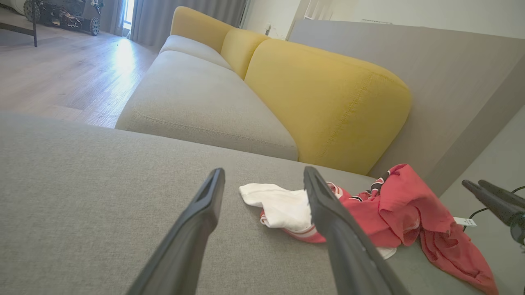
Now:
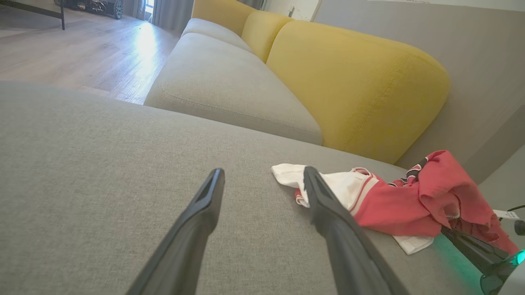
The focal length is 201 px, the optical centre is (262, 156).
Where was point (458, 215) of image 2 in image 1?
[417, 226]
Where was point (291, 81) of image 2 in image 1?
[267, 97]
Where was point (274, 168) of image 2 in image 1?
[241, 188]
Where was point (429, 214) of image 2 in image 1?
[388, 226]
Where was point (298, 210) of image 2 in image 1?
[263, 229]
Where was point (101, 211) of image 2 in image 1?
[58, 244]
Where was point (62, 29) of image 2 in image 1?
[34, 46]
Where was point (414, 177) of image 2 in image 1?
[377, 190]
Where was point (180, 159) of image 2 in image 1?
[145, 184]
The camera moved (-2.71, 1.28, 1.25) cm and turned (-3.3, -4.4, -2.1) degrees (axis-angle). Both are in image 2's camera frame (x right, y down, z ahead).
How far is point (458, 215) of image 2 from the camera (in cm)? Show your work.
Same point in image 1: (417, 226)
Lens distortion: too large to triangulate
Depth by eye ≈ 30.5 cm
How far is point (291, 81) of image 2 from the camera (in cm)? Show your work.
Same point in image 1: (267, 97)
Lens distortion: small
Without the rotation = (267, 97) rotated by (3.3, 4.4, 2.1) degrees = (285, 84)
Parallax in x = 285 − 291 = -6 px, too small to triangulate
Depth by eye ≈ 107.9 cm
